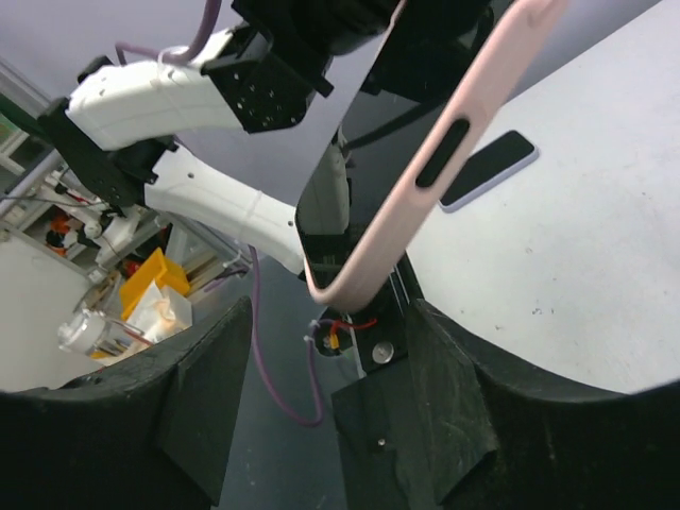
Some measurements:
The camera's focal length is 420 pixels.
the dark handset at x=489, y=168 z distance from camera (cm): 59.2
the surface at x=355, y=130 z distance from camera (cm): 15.2
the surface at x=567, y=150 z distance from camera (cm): 54.1
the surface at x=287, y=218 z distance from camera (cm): 47.6
